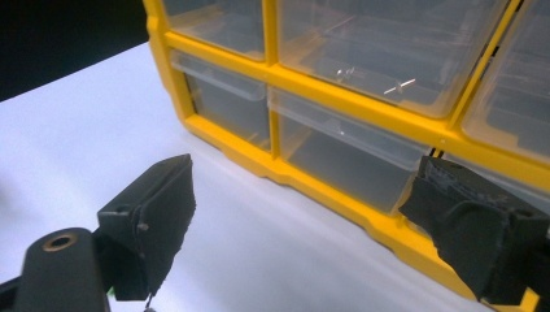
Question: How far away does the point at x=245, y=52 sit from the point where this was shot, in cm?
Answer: 21.1

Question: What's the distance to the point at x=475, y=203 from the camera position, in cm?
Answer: 7.0

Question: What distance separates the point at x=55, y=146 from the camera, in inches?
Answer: 13.1

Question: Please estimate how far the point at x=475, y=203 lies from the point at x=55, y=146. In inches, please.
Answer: 16.1

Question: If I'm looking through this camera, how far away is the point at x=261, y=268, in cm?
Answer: 22.1

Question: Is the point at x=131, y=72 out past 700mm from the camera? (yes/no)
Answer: No.

